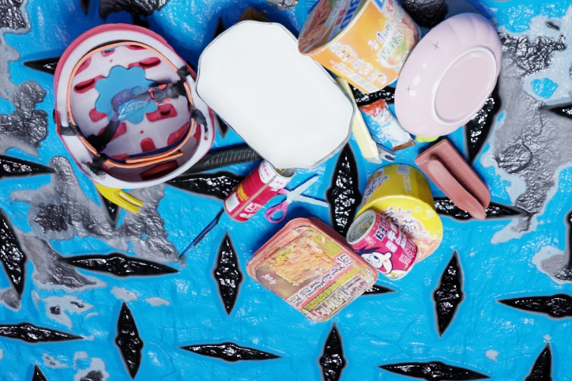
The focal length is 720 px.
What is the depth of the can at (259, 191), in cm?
116.0
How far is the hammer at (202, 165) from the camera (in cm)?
118.4
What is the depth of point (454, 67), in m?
0.987
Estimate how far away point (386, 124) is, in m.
1.110
